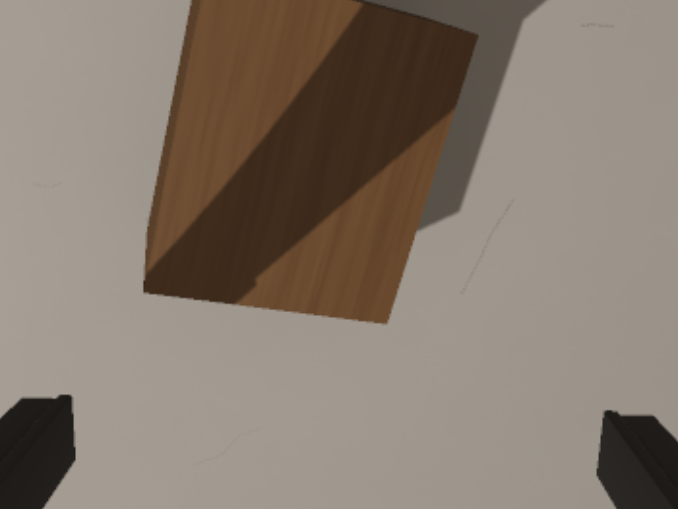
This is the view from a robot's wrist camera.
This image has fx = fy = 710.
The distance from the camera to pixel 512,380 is 0.190 m.
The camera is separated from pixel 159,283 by 0.125 m.
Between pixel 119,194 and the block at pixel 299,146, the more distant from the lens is pixel 119,194.
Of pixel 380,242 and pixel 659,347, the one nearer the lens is pixel 380,242.
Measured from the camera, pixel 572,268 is 0.179 m away.
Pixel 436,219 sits 0.165 m from the camera.
